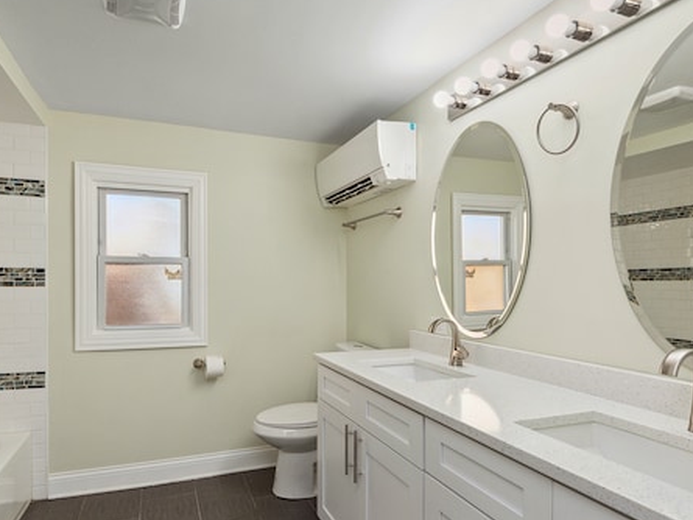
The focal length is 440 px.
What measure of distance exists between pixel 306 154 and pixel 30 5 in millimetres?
1807

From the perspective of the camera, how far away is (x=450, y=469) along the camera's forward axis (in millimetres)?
1203

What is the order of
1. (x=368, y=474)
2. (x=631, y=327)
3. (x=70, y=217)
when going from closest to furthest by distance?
(x=631, y=327) → (x=368, y=474) → (x=70, y=217)

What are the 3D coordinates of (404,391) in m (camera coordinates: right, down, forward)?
(0.19, 0.44, 1.45)

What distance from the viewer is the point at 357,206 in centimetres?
315

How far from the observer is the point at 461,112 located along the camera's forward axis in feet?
6.92

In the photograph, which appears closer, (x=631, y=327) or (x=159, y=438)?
(x=631, y=327)

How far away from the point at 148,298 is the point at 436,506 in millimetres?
2250

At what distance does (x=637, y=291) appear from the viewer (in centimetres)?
136

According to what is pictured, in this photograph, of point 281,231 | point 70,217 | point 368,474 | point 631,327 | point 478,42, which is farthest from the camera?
point 281,231

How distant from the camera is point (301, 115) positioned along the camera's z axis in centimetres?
274

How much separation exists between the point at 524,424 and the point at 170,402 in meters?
2.28

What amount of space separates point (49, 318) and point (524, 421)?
8.48 feet

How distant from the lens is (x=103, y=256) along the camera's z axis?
2.69m

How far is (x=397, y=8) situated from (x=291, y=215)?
1.66m

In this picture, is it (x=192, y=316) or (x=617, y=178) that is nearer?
(x=617, y=178)

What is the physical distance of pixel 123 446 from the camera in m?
2.60

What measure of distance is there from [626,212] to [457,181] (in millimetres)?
866

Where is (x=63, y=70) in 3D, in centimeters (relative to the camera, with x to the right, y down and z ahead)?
(-136, -90, 212)

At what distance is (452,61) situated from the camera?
2125mm

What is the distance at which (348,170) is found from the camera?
2.70 meters

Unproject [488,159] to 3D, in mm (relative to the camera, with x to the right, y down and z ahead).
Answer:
(610, -430, 1970)
